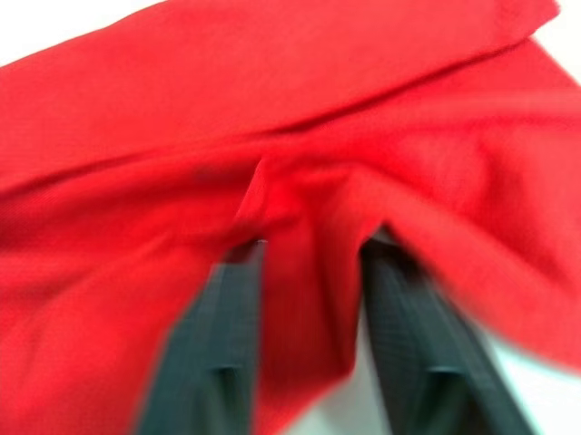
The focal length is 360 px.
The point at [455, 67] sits 10 cm from the camera.
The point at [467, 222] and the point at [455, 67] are 5 cm apart.
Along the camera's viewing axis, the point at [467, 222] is 9 cm out.
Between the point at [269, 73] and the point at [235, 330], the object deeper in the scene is the point at [269, 73].
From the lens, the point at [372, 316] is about 7 cm away.
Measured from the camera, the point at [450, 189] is 9 cm away.
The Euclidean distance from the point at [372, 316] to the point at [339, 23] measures 9 cm.
